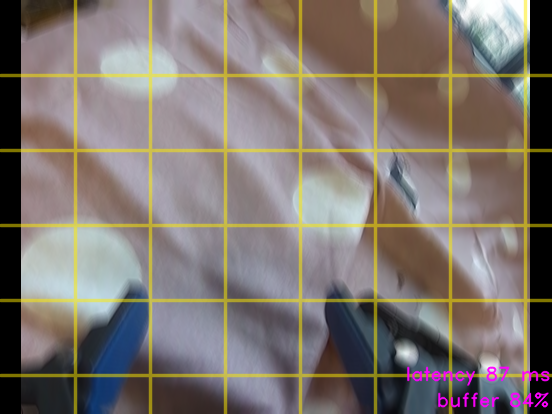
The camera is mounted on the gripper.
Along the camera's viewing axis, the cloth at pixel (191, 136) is 21.6cm out.
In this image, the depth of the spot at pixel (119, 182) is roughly 16.5cm.
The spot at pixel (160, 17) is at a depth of 26.4cm.
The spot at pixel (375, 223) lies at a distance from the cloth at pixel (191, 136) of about 17.5cm.
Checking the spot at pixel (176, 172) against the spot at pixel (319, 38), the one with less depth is the spot at pixel (176, 172).
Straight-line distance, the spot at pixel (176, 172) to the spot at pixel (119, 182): 4.1cm.
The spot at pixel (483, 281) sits 33.4cm from the camera.
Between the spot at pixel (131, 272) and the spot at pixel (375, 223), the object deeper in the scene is the spot at pixel (375, 223).
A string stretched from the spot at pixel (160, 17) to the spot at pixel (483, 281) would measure 50.2cm.
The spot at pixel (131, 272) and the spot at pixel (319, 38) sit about 45.8cm from each other.
